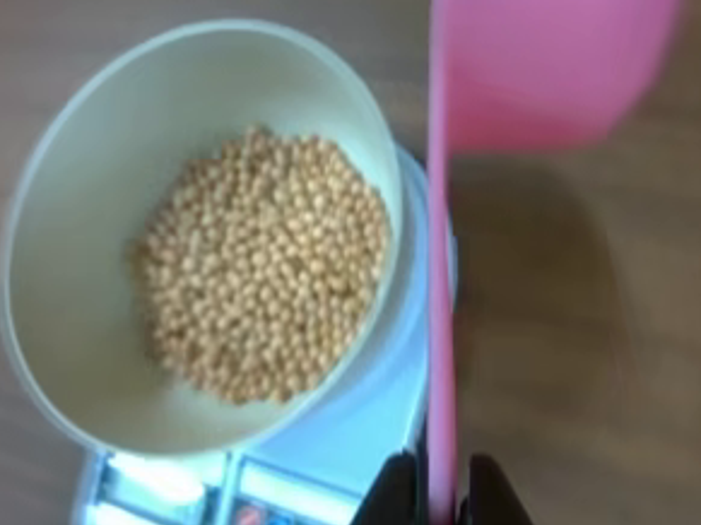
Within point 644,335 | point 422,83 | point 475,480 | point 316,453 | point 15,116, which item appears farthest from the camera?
point 15,116

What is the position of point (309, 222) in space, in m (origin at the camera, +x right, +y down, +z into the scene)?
(-0.016, -0.017, 0.333)

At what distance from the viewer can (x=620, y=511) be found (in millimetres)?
308

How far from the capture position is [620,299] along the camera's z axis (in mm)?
325

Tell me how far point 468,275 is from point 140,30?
0.258 m

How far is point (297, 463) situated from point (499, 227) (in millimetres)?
136

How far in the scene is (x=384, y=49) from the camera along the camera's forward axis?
401 millimetres

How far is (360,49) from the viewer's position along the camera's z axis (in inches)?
16.02

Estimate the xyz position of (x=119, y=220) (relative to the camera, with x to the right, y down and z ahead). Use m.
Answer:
(-0.103, -0.020, 0.366)

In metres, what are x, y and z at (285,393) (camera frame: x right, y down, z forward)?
(-0.025, 0.052, 0.324)

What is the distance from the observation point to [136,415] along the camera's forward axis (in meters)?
0.319

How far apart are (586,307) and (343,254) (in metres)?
0.107

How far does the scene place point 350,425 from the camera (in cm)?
33.8

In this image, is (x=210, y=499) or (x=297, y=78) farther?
(x=210, y=499)

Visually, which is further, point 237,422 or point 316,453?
point 316,453

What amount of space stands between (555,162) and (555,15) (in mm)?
255

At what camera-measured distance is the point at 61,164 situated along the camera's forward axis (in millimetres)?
339

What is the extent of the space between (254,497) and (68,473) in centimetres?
12.0

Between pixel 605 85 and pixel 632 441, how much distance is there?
23.9 centimetres

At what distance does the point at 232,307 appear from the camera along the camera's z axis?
1.083ft

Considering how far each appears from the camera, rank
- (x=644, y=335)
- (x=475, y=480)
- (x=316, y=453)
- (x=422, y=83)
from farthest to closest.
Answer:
(x=422, y=83), (x=316, y=453), (x=644, y=335), (x=475, y=480)

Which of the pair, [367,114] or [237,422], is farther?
[237,422]

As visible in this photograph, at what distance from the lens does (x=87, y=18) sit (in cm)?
49.3
